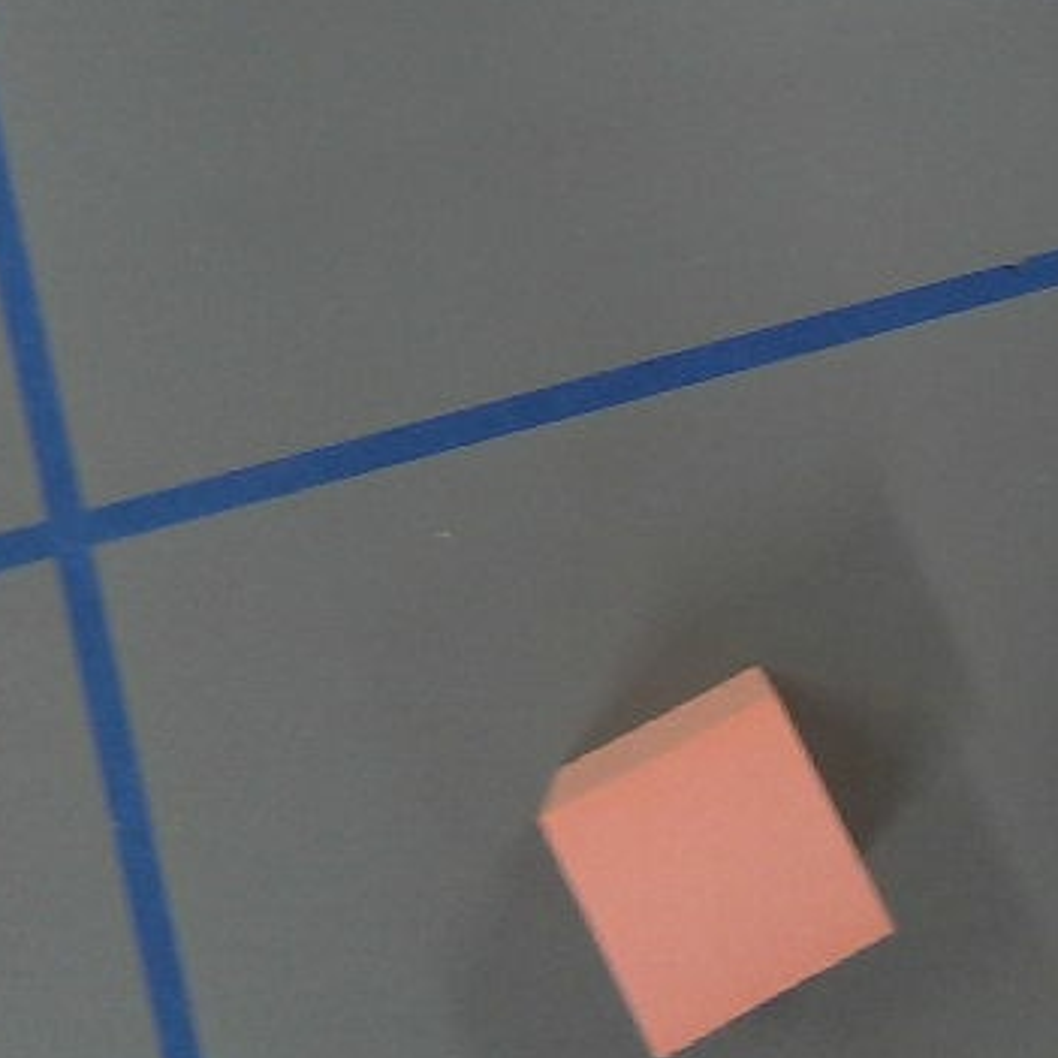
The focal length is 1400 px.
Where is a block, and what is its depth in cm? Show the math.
Position in the image: (712, 866)
Opposite edges: (588, 923), (829, 800)
Span in pixels = √((829 − 588)² + (923 − 800)²) = 271 px
Real span ≈ 5.7 cm
Distance from the camera = focal length × real span / span in pixels = 1400 × 5.7 / 271 = 29.4 cm
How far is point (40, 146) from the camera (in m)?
0.366
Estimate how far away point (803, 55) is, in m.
0.387
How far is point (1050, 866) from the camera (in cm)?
37.7
